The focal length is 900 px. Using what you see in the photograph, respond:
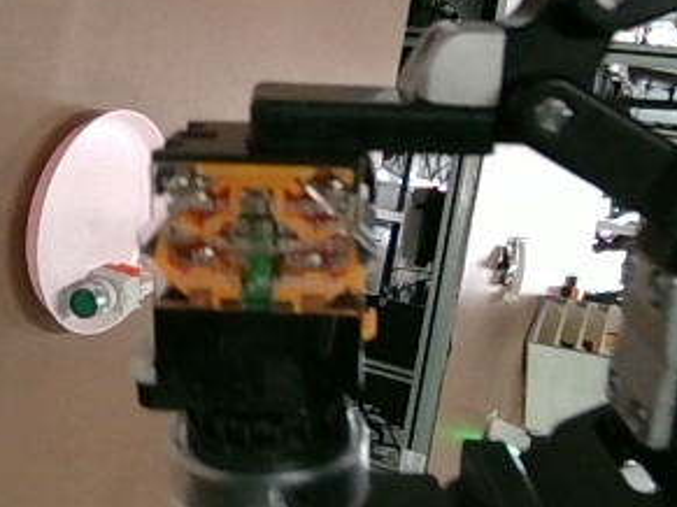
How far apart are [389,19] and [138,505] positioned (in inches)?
28.58

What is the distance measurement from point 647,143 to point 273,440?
0.09 metres

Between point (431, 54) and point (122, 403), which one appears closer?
point (431, 54)

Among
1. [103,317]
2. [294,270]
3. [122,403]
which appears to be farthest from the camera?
[122,403]

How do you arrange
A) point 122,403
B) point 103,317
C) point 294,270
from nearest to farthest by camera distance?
1. point 294,270
2. point 103,317
3. point 122,403

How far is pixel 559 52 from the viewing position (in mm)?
162

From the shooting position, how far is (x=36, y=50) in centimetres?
61.4

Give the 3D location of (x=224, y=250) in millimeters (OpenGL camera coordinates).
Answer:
(-20, 1, -159)

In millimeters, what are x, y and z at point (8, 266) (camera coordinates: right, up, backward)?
(-239, -10, -637)

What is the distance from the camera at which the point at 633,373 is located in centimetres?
18.8

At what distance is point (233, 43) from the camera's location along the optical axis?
871 millimetres

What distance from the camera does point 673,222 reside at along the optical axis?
0.16 m

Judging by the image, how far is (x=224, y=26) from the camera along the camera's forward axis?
2.774 feet

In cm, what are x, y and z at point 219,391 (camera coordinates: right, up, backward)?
(-2.2, -2.5, -16.5)

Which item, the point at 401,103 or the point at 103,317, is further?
the point at 103,317

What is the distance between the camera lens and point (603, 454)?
19.3 centimetres

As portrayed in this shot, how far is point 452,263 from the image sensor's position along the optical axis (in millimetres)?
1980

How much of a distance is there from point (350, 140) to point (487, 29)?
0.03m

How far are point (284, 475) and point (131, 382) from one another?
69.0 cm

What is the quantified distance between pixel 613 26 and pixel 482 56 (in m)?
0.02

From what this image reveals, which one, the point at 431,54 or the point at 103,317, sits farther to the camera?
the point at 103,317

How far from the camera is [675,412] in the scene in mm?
178

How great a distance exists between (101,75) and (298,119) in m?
0.57
